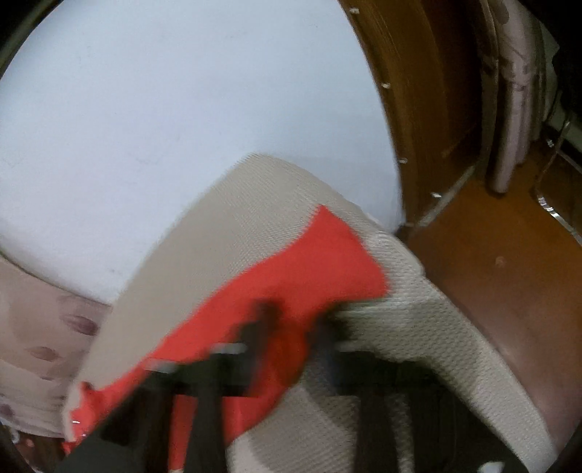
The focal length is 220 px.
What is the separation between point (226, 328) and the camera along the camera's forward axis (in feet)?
0.388

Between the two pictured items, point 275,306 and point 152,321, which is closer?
point 275,306

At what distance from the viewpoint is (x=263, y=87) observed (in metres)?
0.199

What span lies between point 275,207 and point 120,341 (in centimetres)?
24.0

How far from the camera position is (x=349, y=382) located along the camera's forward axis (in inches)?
2.50

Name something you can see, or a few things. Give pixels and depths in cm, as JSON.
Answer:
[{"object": "red sleeve", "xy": [309, 262], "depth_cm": 11.6}, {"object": "pale wall", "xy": [164, 109], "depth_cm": 16.6}]

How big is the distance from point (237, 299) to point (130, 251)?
215 millimetres

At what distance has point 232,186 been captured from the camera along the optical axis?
204 mm

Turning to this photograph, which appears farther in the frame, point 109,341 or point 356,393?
point 109,341

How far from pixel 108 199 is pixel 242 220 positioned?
17.2cm

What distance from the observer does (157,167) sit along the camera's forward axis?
20.1 centimetres

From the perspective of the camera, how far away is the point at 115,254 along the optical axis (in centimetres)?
23.1

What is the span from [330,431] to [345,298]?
0.067 meters

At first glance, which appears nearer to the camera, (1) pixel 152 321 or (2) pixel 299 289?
(2) pixel 299 289

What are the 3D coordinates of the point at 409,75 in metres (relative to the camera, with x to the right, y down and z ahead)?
(0.199, -0.284, 0.248)

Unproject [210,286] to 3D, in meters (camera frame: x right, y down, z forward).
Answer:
(-0.059, 0.029, 0.156)

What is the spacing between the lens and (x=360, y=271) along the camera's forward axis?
0.101 meters

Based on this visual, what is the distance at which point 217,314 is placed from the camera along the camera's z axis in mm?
128
